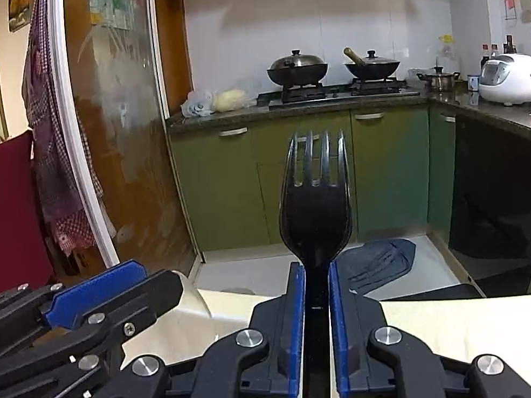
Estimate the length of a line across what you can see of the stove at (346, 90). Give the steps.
Real size ~ 82.8 cm
Opposite edges: (258, 99), (407, 85)
Size in the image = sqrt((407 - 258)**2 + (99 - 85)**2) = 150 px
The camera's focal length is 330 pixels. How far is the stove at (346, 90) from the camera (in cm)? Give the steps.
Distance from the camera = focal length * real size / size in the image = 330 * 82.8 / 150 = 182.2 cm
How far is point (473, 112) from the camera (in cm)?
110.9
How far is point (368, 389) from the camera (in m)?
0.06
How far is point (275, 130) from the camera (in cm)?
151.8
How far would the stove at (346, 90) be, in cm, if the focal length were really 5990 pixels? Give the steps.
Distance from the camera = focal length * real size / size in the image = 5990 * 82.8 / 150 = 3306.5 cm
